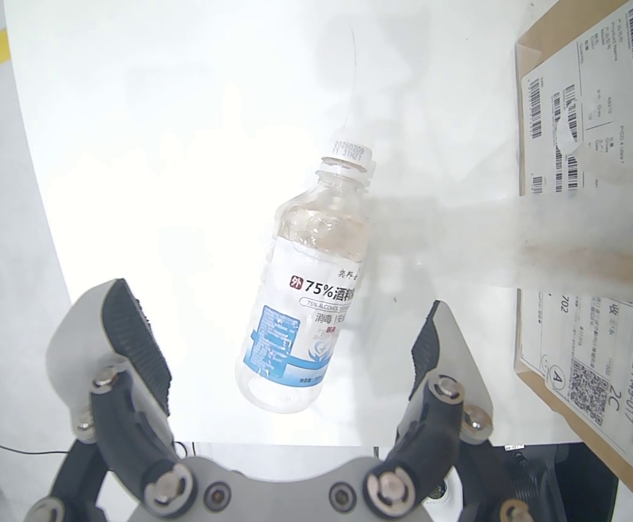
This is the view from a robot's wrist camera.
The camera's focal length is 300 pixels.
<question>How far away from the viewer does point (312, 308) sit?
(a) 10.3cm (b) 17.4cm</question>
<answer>b</answer>
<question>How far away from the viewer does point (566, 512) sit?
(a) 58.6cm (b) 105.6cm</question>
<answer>a</answer>
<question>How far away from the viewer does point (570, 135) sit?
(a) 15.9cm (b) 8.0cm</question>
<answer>a</answer>
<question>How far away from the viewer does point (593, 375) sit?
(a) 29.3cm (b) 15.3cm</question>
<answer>b</answer>
